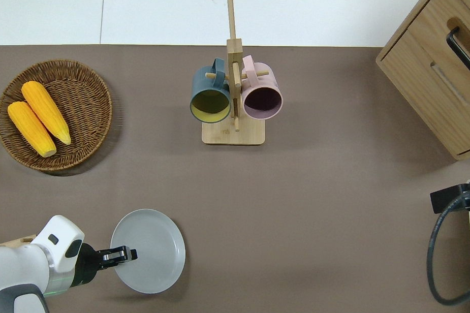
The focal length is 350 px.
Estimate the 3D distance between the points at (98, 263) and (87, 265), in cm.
2.3
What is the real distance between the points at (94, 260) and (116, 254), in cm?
4.2
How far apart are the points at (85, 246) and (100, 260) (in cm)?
3.7
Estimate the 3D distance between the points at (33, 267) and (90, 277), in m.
0.12
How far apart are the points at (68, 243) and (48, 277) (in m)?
0.06
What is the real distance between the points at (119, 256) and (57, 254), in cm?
12.3
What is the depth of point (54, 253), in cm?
55.5
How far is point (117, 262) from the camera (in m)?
0.70
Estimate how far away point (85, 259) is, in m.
0.61
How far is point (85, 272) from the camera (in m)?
0.61
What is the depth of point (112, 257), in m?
0.66
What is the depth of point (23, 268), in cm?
50.8
